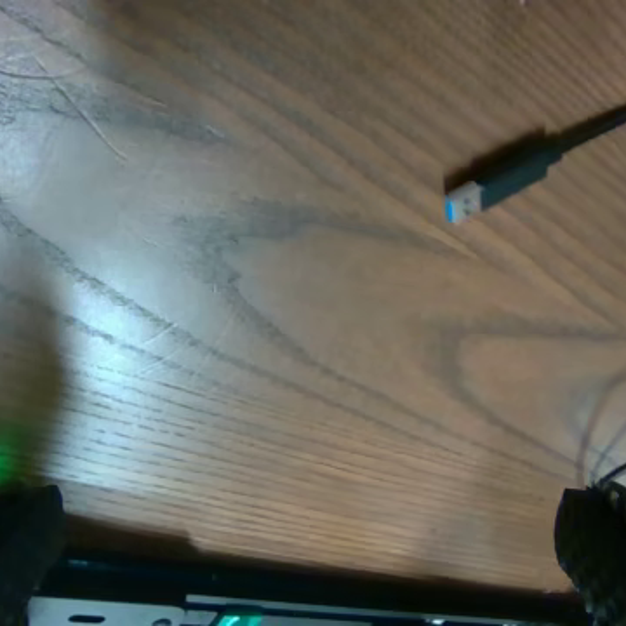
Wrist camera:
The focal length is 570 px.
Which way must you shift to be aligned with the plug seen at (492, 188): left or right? right
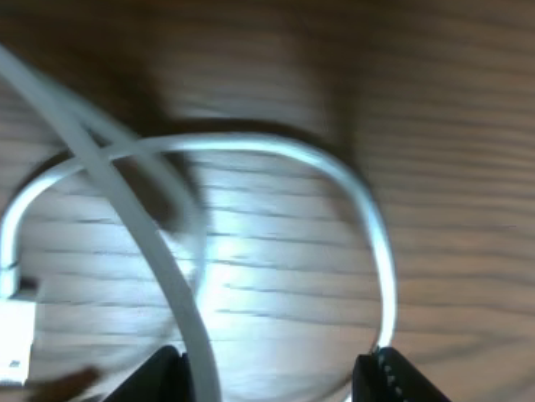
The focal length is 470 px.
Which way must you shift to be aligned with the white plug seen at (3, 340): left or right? left
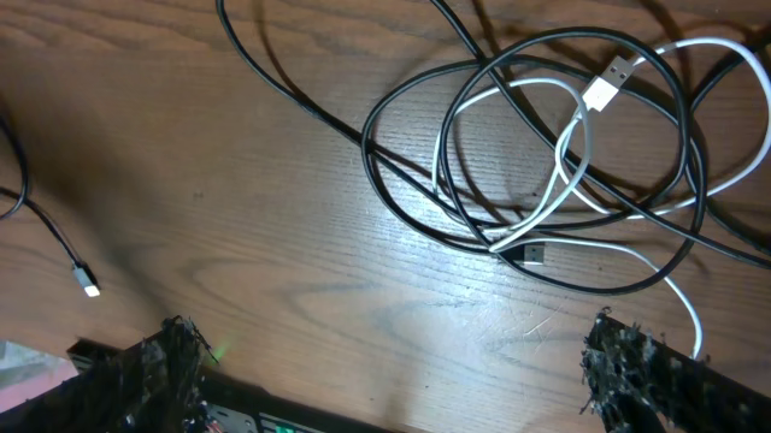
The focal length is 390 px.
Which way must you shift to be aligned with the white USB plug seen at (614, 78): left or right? right
